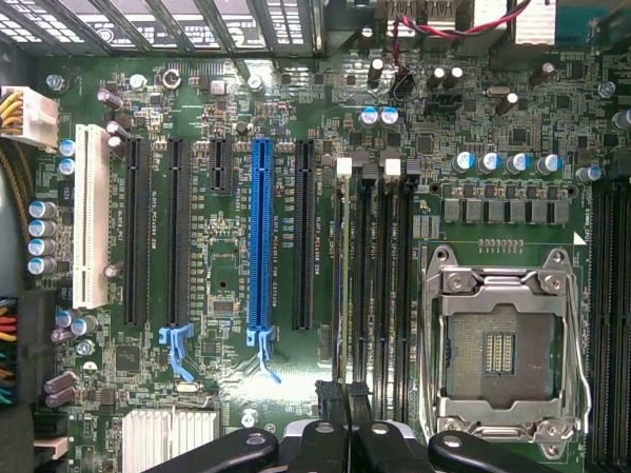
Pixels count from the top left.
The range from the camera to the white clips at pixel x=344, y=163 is 0.186 m.
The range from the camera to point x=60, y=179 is 0.208 m.
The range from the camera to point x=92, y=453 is 0.208 m.
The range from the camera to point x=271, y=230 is 0.205 m.
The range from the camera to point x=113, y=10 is 0.169 m.
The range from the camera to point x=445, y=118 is 0.203 m.
